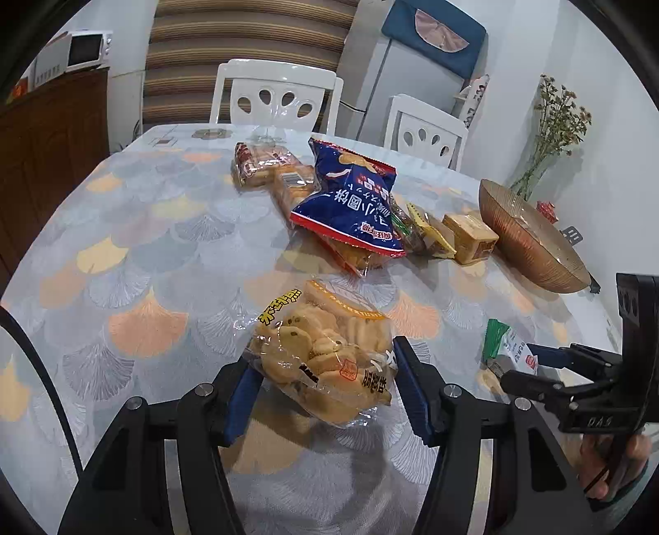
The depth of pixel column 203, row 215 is 20.9cm.
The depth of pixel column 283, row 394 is 12.4cm.
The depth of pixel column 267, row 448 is 10.1cm.
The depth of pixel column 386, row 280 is 21.1cm.
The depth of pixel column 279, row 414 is 11.5cm.
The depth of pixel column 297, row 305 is 10.7cm.
